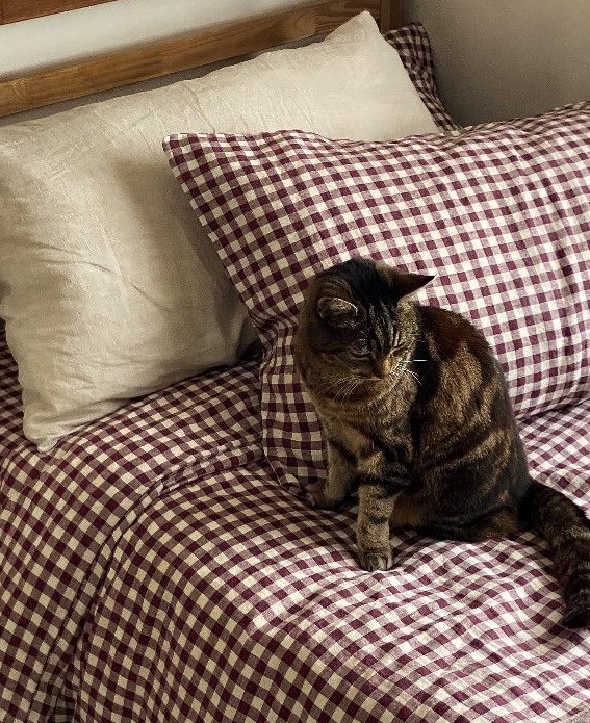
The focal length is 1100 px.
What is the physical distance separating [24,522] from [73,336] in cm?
26

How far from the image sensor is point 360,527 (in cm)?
137

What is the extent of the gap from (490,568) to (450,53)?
4.23ft

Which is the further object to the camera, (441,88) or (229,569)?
(441,88)

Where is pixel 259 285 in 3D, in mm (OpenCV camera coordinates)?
(-49, -106, 1540)

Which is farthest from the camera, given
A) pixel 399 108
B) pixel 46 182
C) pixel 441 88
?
pixel 441 88

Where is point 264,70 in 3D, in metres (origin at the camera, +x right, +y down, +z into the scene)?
(-0.05, -0.47, 1.78)

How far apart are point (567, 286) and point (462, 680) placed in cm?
67

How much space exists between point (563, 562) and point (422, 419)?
9.6 inches

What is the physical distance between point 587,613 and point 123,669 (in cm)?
57

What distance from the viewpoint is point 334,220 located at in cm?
151

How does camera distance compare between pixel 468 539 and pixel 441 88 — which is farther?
pixel 441 88

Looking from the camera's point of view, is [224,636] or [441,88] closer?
[224,636]

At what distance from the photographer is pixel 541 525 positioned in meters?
1.42

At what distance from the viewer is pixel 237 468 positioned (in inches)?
59.2

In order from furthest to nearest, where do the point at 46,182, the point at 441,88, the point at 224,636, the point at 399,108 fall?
the point at 441,88, the point at 399,108, the point at 46,182, the point at 224,636

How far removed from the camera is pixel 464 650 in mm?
1211

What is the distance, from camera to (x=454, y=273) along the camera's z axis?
154 centimetres

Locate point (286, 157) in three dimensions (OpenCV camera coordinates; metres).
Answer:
(-0.01, -0.29, 1.56)

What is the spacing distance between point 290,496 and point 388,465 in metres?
0.16

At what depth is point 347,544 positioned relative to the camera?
140 centimetres

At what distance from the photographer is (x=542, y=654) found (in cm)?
122

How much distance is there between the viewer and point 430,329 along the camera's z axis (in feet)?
4.62
